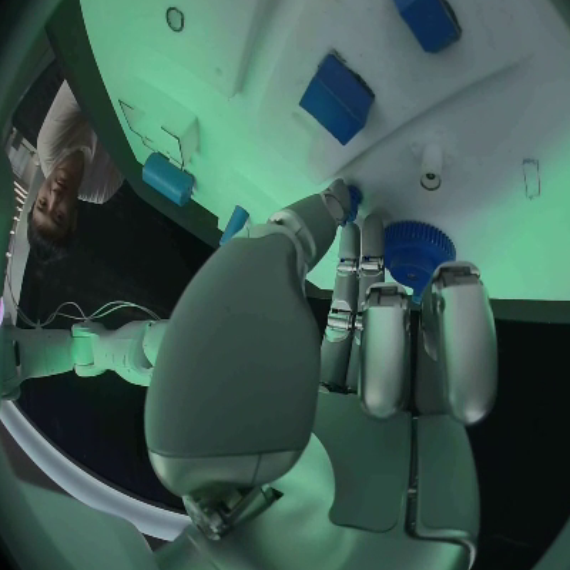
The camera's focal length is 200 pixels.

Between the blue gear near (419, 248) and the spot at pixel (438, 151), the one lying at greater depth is the blue gear near (419, 248).
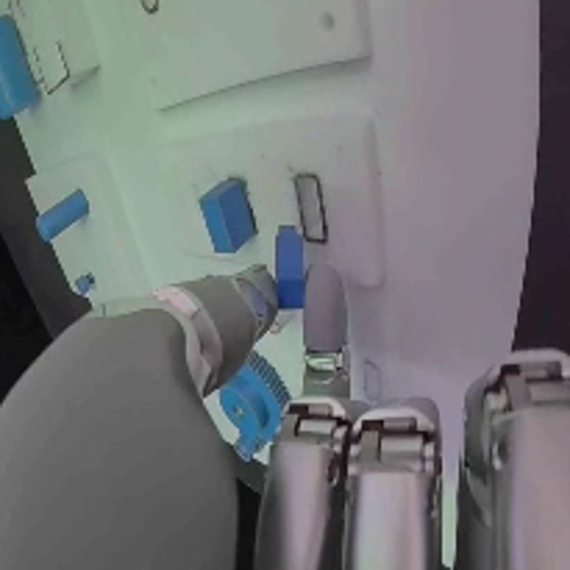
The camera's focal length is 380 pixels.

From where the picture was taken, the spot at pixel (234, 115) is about 6.1 in away.
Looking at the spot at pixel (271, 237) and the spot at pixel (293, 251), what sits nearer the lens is the spot at pixel (293, 251).
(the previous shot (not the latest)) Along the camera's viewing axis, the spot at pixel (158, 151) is 6.7 in out.
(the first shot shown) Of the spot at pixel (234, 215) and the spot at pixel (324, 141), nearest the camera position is the spot at pixel (324, 141).
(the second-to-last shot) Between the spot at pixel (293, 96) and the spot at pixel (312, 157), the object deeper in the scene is the spot at pixel (312, 157).
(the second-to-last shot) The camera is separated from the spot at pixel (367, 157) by 3.4 in.
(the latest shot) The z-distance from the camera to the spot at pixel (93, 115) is 8.4 in.
